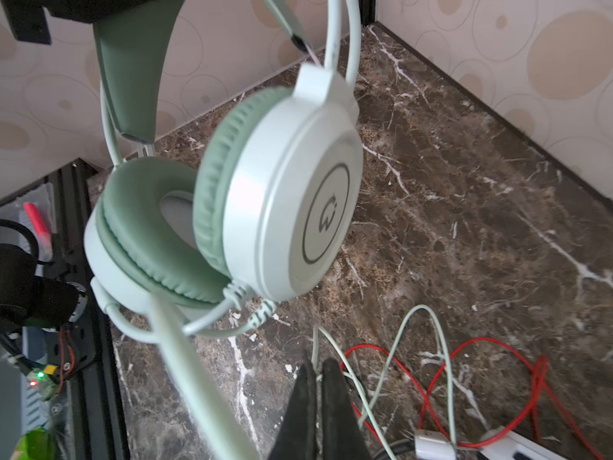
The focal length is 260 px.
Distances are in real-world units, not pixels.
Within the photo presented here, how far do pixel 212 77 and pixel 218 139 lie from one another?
1.903ft

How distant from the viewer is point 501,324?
0.312 metres

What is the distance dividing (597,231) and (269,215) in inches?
18.59

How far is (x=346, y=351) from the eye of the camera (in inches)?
13.15

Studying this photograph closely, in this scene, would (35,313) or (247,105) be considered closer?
(247,105)

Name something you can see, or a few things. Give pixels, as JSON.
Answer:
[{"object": "mint cord", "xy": [447, 359]}, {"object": "thin red cord", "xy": [482, 340]}]

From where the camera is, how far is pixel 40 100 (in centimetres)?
47.7

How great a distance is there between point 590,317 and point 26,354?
2.561 feet

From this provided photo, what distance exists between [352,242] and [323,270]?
24.5cm

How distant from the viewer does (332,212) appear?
13.5 cm

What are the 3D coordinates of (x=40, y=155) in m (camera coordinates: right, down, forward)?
(-0.526, -0.139, 0.538)

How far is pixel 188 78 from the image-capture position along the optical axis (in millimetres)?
560

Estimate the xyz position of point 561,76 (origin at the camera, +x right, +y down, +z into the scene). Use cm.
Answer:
(37.1, -20.8, 35.1)

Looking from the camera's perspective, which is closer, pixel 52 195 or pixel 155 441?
pixel 155 441

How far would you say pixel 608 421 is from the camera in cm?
25.9

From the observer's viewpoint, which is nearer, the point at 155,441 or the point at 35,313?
the point at 155,441

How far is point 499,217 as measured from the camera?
0.363 metres

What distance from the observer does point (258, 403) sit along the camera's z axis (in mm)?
331
